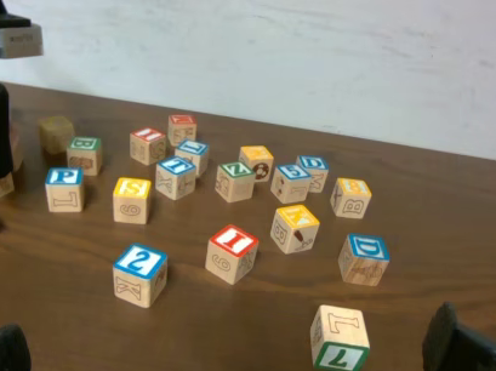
To nest the yellow-faced cube at pixel (134, 188) onto the block at pixel (233, 244), which horizontal direction must the yellow-faced cube at pixel (134, 188) move as the camera sees it: right or left?
Right
Which way, rightward or leftward in the camera's view, must the block at pixel (233, 244) be slid to knock into the yellow-faced cube at pixel (134, 188)?
Leftward
After turning the picture upside down, would the block at pixel (233, 244) end up nearer the bottom edge than the yellow-faced cube at pixel (134, 188)?
No
